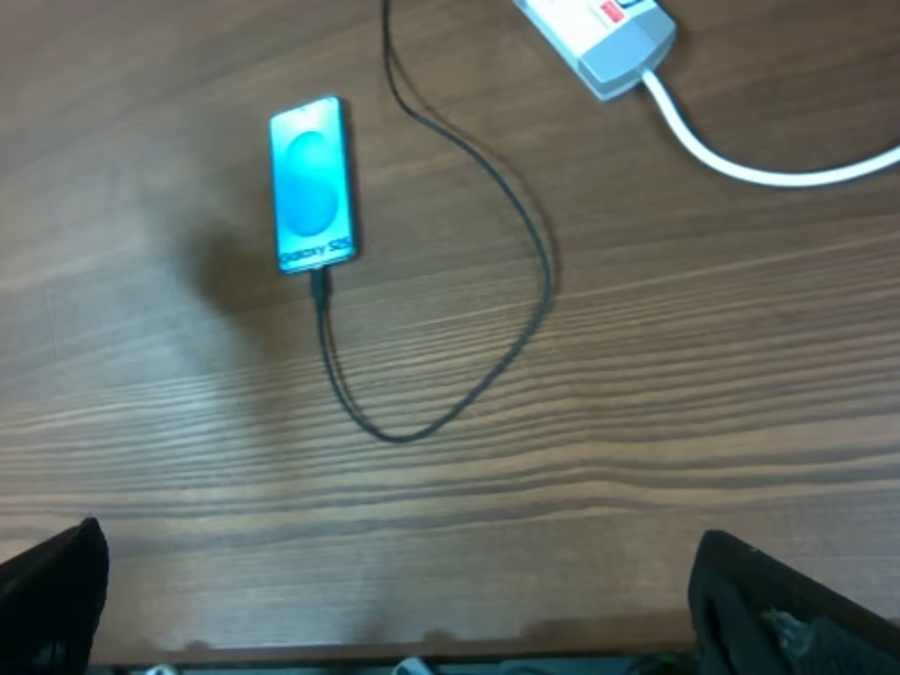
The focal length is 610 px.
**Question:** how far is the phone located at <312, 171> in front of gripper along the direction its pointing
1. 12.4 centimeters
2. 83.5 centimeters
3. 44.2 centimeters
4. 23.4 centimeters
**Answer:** 3. 44.2 centimeters

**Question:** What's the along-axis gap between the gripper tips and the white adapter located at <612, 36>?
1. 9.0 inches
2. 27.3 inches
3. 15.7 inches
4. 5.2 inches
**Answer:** 3. 15.7 inches

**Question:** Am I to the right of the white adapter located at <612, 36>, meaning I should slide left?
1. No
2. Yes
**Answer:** 1. No

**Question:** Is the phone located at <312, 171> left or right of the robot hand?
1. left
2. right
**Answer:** 1. left

